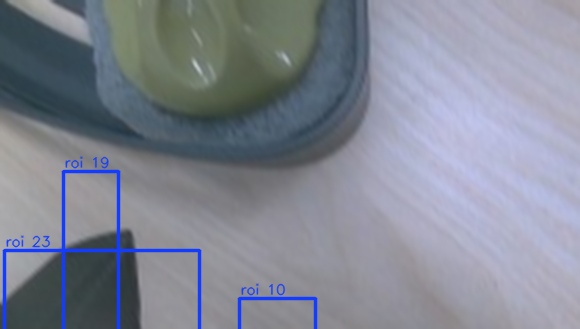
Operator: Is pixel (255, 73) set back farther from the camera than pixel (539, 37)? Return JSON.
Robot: {"value": false}
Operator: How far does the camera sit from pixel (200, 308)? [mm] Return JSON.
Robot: {"value_mm": 197}
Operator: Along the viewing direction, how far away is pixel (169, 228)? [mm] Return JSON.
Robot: {"value_mm": 200}
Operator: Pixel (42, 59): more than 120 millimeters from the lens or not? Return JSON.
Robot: {"value": true}
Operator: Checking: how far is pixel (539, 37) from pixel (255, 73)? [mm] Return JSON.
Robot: {"value_mm": 93}
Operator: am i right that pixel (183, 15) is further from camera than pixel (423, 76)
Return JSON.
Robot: {"value": false}
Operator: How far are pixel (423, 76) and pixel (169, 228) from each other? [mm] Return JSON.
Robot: {"value_mm": 96}
